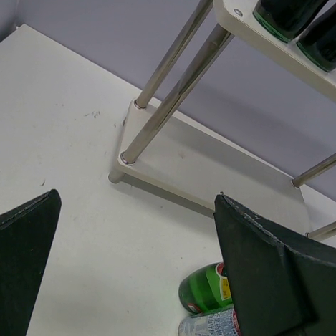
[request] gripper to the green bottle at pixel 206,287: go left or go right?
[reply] right
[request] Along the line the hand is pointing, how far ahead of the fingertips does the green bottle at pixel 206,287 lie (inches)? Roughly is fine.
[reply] 2 in
